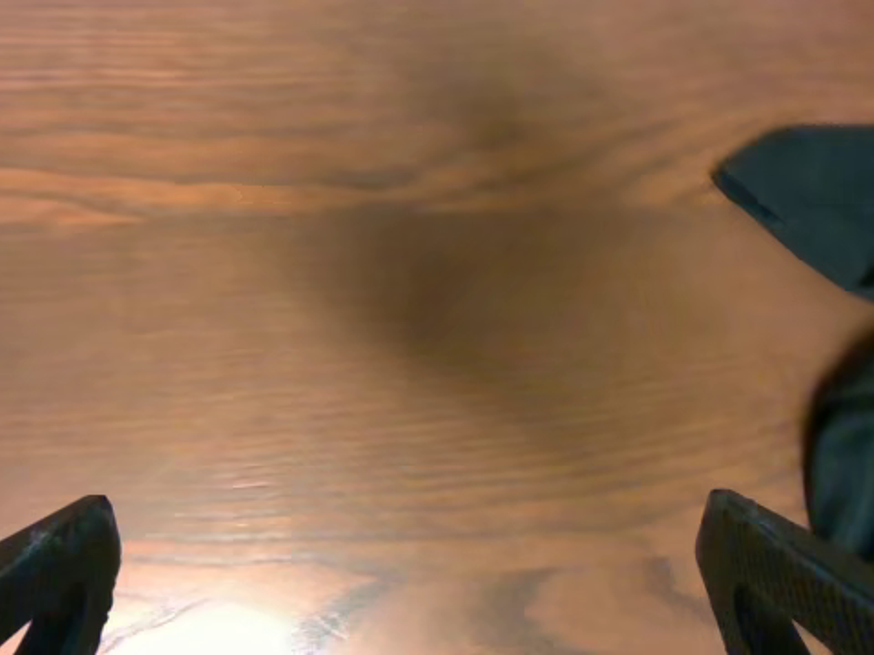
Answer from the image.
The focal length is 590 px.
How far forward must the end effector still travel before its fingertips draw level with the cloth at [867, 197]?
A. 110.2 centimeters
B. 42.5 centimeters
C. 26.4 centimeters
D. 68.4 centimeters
C.
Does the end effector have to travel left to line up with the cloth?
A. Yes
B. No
B.
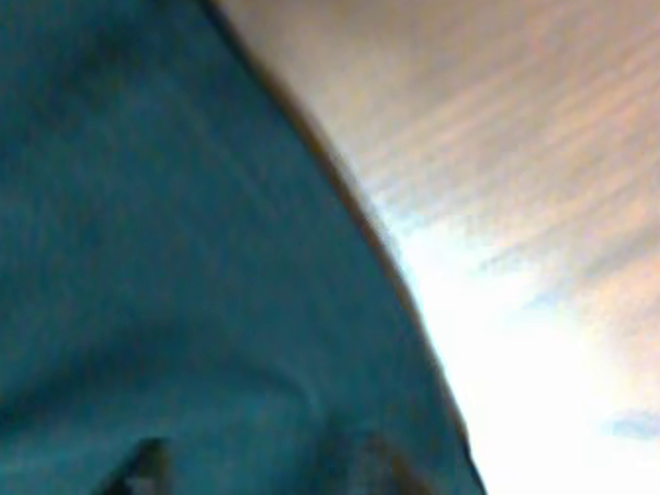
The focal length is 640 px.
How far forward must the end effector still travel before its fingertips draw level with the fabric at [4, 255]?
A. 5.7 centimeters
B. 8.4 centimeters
B.
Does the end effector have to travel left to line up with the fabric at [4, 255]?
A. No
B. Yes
B.
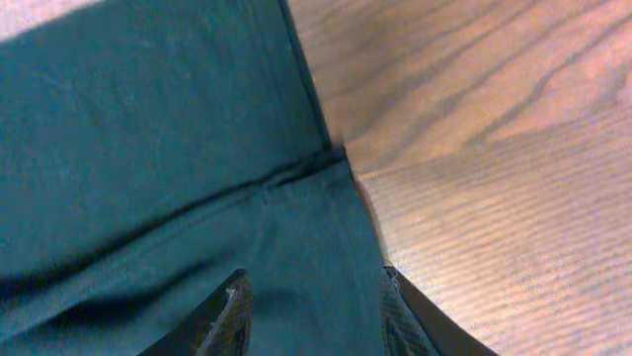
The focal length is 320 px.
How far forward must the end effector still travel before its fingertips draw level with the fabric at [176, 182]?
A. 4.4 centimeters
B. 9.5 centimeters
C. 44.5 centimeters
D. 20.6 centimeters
B.
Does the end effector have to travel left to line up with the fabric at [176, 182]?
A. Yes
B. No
A.
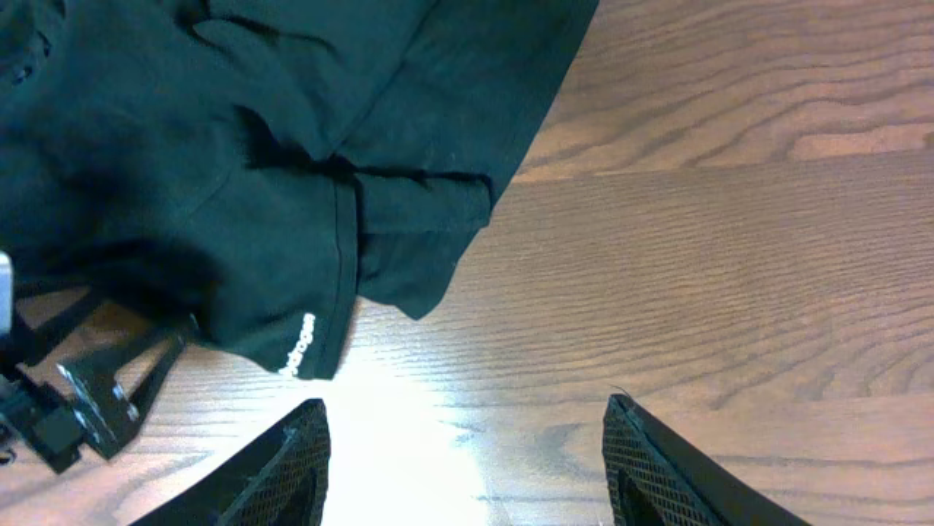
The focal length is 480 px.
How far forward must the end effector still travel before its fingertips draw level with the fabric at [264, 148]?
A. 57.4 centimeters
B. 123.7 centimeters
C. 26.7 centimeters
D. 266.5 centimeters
C.
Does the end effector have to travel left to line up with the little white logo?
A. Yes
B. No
A.
